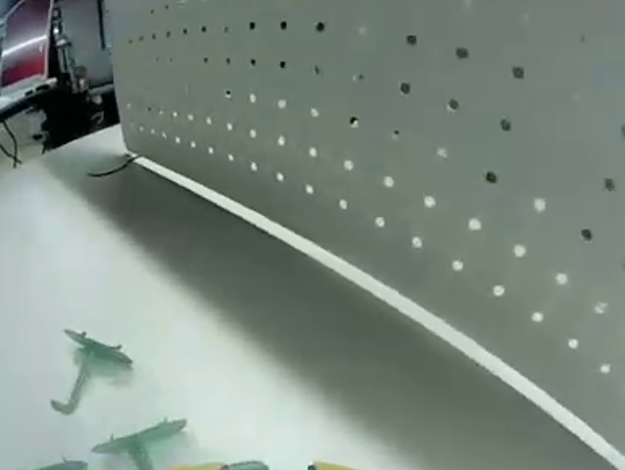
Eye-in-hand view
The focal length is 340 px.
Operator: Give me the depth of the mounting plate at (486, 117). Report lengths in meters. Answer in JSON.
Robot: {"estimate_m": 0.133}
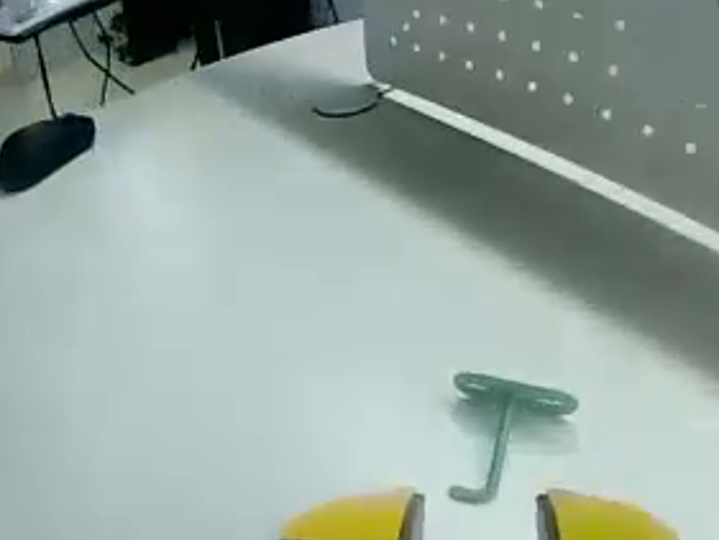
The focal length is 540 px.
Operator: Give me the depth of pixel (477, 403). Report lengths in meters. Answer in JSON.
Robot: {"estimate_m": 0.194}
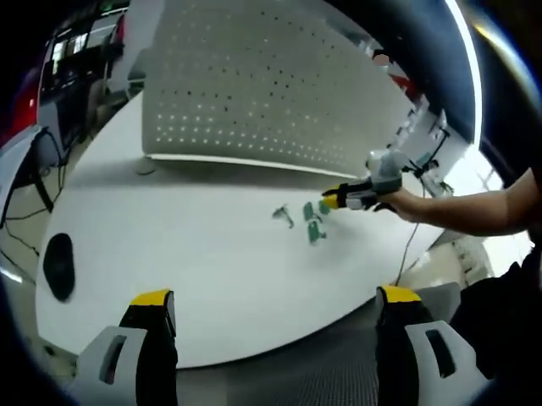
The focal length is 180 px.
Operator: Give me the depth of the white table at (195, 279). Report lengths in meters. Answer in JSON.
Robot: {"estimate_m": 0.209}
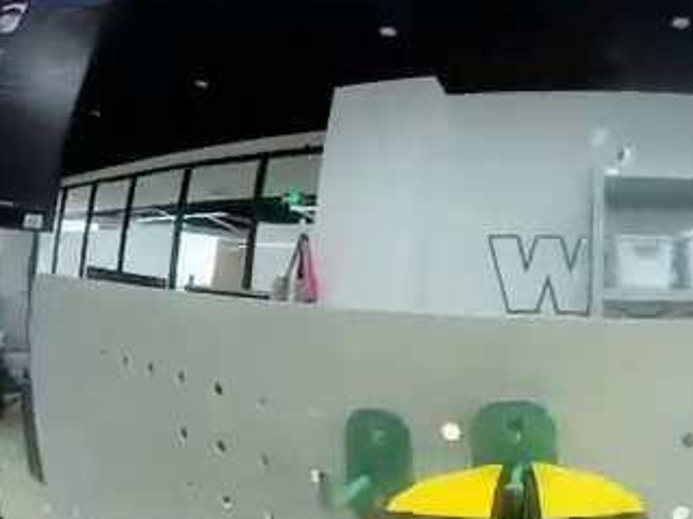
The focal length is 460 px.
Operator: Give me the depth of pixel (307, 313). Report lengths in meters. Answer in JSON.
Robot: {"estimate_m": 0.169}
